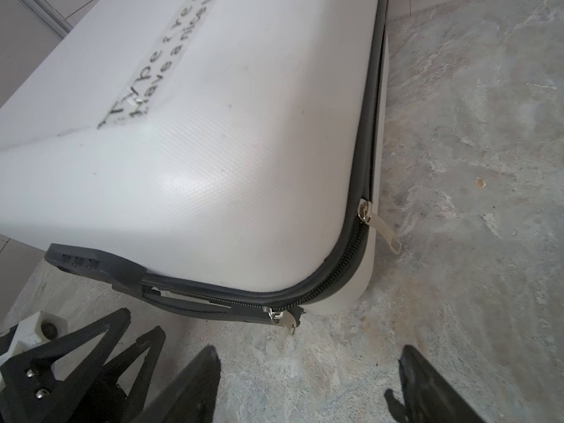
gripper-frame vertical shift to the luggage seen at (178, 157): Up 7 cm.
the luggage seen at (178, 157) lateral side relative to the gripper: Left.
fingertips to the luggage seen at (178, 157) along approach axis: 2 cm.
